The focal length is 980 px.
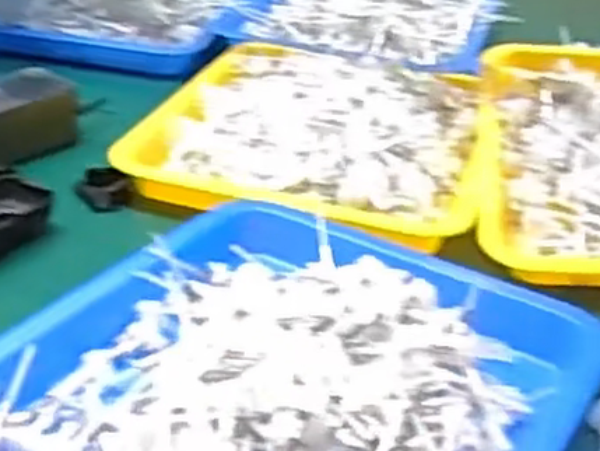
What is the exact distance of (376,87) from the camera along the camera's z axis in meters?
0.80

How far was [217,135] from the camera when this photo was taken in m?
0.74

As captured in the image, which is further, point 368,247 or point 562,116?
point 562,116

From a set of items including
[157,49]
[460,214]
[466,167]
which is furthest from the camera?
[157,49]

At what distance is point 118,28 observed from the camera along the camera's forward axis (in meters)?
0.96

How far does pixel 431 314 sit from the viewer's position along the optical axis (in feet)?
1.70

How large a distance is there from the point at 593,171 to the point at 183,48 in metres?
0.44

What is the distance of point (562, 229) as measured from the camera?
2.188 feet

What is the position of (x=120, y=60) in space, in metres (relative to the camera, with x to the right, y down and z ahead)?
(-0.171, -0.157, 0.930)

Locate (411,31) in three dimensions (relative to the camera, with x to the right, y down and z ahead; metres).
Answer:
(0.114, -0.198, 1.001)

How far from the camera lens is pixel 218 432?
1.485 feet

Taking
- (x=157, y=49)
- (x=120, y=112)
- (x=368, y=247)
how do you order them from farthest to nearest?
(x=157, y=49)
(x=120, y=112)
(x=368, y=247)

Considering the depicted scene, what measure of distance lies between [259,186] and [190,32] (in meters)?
0.34

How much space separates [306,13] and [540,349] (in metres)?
0.57

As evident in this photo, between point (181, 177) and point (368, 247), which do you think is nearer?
point (368, 247)

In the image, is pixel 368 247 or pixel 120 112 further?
pixel 120 112

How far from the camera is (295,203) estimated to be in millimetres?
678

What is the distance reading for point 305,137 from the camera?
721mm

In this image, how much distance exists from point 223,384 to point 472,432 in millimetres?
120

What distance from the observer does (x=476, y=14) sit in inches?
41.16

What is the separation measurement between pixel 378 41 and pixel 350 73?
173 mm

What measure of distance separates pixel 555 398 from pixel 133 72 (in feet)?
1.84

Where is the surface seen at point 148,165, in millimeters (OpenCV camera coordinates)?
(-110, -43, 712)
